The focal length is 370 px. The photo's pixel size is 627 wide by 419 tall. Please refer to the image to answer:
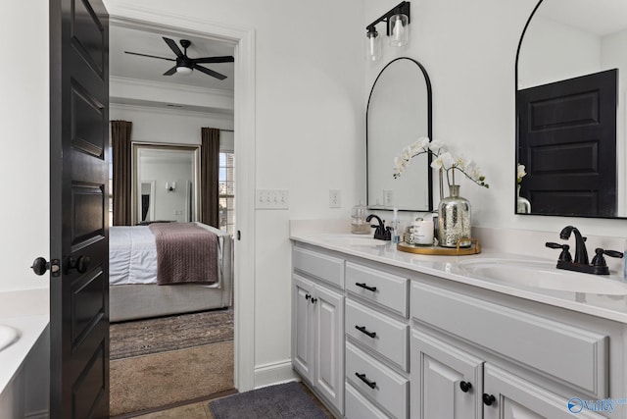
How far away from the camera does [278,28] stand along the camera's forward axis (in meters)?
2.29

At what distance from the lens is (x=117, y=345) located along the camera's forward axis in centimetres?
290

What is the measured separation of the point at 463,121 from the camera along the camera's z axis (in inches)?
72.4

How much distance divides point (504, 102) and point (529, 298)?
1.05 m

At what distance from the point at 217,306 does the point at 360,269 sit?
2.61 metres

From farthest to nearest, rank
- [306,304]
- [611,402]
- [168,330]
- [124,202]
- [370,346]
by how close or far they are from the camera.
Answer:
[124,202] → [168,330] → [306,304] → [370,346] → [611,402]

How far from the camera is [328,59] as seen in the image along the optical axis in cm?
244

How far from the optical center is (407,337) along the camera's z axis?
1.35 metres

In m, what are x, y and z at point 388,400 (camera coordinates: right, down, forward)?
(0.29, 0.74, 1.44)

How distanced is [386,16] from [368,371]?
77.3 inches

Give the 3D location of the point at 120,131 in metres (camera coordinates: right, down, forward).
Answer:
(-2.92, -1.17, 5.64)

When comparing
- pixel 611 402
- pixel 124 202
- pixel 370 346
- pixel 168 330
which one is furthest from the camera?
pixel 124 202

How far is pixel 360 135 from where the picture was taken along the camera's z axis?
8.32ft

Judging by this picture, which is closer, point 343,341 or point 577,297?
point 577,297

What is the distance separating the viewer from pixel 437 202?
2.00 m

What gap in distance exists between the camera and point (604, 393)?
2.58 feet

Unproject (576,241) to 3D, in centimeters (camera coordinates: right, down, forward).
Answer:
(88, 11, 125)

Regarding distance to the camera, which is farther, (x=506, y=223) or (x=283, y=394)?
(x=283, y=394)

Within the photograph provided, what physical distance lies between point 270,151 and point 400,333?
1.33 m

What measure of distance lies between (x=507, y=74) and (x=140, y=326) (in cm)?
340

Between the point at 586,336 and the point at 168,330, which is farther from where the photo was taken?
the point at 168,330

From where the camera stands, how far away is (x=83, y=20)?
4.68 ft

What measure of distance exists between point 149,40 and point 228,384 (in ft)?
11.5
